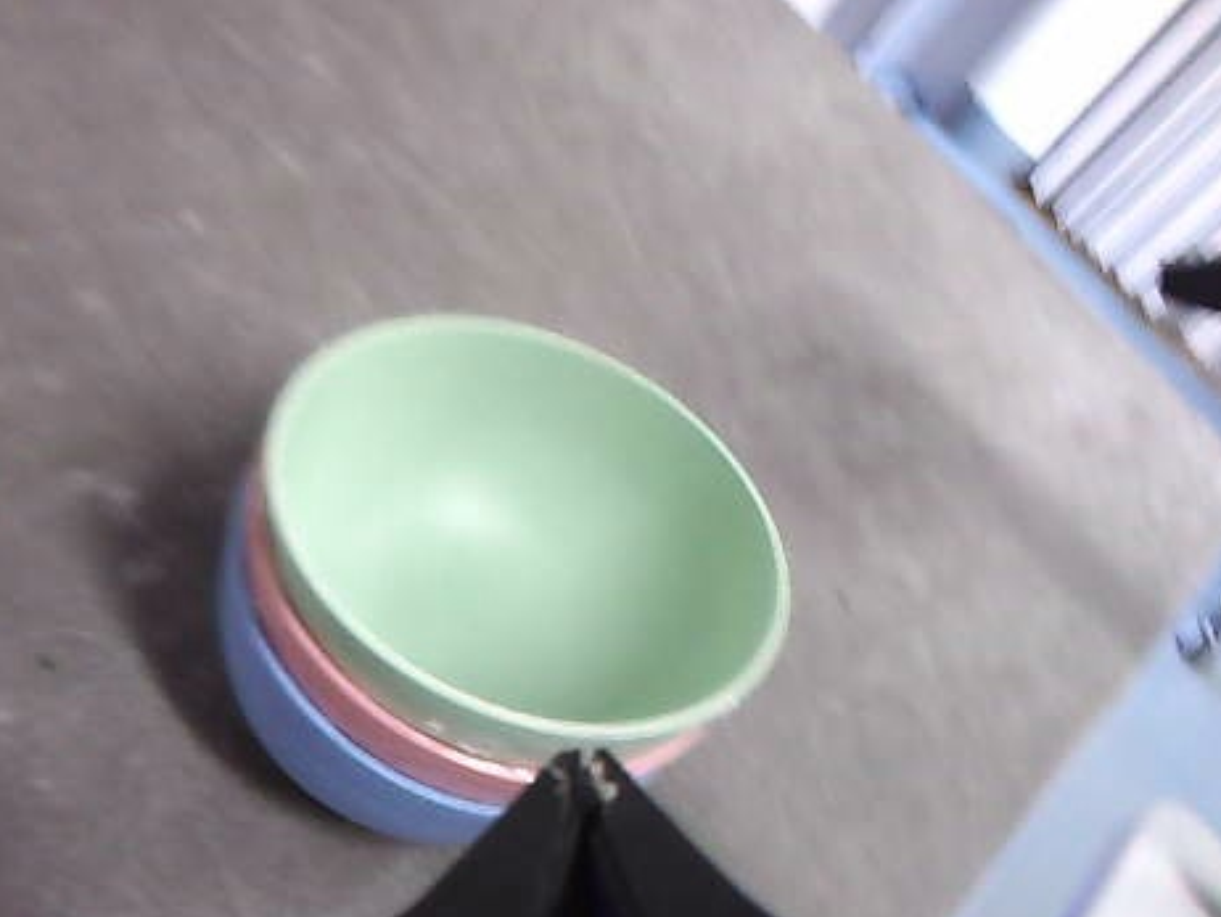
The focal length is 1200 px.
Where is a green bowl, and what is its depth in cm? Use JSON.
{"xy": [524, 529], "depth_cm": 41.3}
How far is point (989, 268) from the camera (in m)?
0.89
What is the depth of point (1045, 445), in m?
0.76
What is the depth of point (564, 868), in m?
0.11
